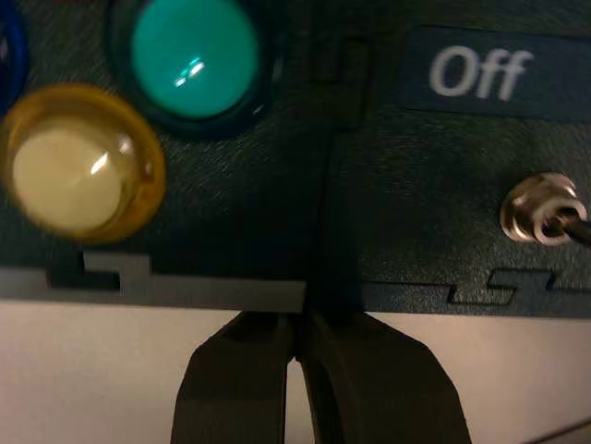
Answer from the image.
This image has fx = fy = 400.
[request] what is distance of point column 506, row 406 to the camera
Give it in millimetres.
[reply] 260 millimetres
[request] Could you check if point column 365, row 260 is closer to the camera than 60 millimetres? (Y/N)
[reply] N
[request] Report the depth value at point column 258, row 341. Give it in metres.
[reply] 0.088 metres
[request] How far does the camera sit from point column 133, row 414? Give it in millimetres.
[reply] 219 millimetres
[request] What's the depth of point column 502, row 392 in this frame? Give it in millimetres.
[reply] 253 millimetres
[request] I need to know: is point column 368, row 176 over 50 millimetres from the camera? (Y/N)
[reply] Y
